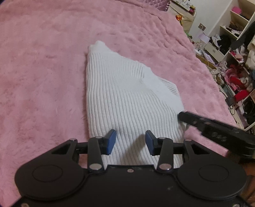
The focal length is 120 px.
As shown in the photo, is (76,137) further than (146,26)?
No

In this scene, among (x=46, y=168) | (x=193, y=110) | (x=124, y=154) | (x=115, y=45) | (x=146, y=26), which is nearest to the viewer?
(x=46, y=168)

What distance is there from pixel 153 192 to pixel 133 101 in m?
0.159

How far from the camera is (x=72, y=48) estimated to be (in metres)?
0.277

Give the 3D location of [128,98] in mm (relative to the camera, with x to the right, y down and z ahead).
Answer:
(-4, -10, 198)

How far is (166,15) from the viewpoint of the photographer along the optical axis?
32.61 inches

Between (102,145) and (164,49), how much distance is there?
58.6 cm

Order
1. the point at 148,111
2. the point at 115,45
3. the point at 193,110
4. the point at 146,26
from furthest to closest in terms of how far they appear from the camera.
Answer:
1. the point at 146,26
2. the point at 115,45
3. the point at 193,110
4. the point at 148,111

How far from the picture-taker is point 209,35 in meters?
1.648

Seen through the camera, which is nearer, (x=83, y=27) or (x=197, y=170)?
(x=197, y=170)

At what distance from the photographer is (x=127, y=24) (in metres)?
0.609

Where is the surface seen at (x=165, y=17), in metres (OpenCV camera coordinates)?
(0.305, -0.758, 0.810)

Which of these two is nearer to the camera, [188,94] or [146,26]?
[188,94]

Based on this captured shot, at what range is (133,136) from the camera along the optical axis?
0.517 feet

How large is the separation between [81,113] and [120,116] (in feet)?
0.228

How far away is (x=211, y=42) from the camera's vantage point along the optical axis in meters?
1.703

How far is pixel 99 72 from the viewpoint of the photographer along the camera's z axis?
22.6 cm

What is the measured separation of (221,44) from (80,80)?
249.9cm

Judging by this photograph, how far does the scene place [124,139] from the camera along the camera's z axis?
6.01 inches

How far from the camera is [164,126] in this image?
186 millimetres

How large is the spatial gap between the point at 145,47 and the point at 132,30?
0.719ft

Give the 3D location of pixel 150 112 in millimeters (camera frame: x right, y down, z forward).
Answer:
(32, 13, 190)

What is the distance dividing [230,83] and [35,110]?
2.180m
